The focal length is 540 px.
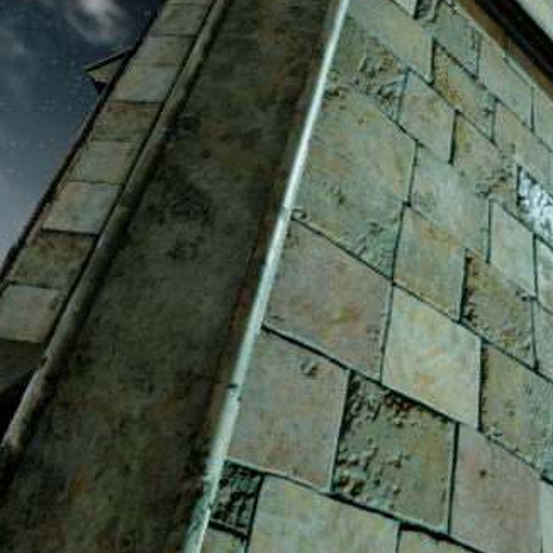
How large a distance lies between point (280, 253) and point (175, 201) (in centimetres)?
42

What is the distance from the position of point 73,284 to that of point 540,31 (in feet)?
12.6

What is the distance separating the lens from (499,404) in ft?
8.10

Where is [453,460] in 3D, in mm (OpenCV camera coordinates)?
(730, 754, 2180)

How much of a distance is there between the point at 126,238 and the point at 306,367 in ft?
2.47

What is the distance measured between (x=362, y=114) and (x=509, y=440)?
1669 millimetres

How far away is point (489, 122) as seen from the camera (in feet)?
10.8

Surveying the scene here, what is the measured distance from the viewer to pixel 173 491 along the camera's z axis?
4.45 feet

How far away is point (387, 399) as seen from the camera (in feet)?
6.82

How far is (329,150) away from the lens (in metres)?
2.35

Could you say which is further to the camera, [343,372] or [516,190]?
[516,190]

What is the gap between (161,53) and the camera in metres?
5.01

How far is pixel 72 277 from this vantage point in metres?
3.76

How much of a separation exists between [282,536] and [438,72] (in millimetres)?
2652

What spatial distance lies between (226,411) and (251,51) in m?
1.55

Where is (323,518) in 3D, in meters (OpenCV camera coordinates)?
(0.16, 0.78, 1.76)

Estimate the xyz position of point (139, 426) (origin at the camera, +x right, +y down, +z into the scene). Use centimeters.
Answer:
(-36, 40, 146)

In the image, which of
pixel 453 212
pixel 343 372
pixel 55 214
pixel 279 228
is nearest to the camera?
pixel 279 228

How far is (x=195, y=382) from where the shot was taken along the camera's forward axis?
1.50m

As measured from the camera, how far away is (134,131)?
14.7 ft

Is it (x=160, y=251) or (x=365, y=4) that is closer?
(x=160, y=251)

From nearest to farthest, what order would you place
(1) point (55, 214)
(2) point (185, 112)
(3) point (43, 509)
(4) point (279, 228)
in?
(3) point (43, 509), (4) point (279, 228), (2) point (185, 112), (1) point (55, 214)

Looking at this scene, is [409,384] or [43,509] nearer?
[43,509]
